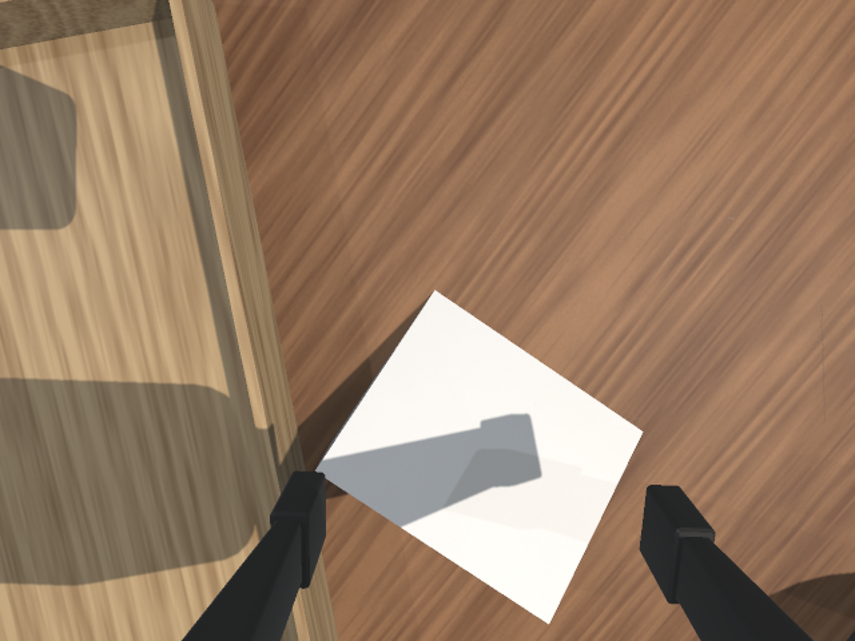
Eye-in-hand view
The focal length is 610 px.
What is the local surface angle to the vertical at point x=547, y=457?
67 deg

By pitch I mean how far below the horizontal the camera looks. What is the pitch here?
84 deg

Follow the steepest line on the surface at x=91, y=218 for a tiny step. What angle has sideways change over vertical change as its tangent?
90 deg

